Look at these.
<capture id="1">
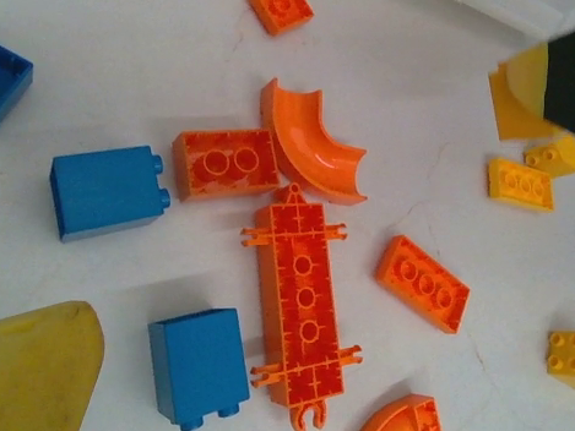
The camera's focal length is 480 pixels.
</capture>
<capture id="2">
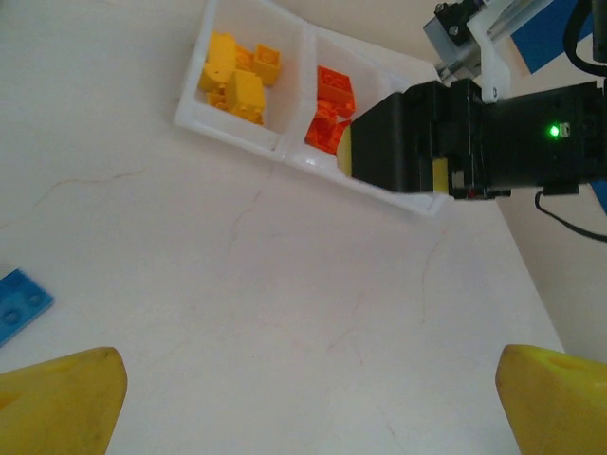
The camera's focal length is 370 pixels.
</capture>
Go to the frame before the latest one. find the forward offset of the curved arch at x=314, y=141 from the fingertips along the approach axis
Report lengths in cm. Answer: Estimated 18.5 cm.
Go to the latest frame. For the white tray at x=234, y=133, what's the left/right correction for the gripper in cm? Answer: Something like 7.5 cm left.
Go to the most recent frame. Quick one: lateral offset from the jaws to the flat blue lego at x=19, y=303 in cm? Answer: That's 19.2 cm left.
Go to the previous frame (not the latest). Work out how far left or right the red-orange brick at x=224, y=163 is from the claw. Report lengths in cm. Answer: It's 5.6 cm left.
